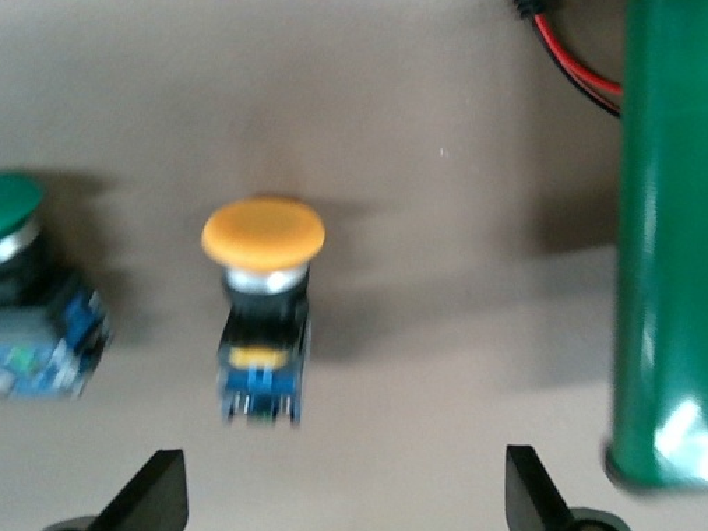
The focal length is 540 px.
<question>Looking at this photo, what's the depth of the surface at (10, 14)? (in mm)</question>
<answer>164 mm</answer>
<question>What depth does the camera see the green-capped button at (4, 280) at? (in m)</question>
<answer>0.181 m</answer>
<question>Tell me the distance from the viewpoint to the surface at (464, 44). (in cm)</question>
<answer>16.4 cm</answer>
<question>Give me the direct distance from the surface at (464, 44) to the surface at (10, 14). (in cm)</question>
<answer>13.6 cm</answer>
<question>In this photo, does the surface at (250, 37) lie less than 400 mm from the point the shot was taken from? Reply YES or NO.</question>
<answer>YES</answer>
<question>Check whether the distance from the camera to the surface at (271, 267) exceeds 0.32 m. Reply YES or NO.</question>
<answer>NO</answer>
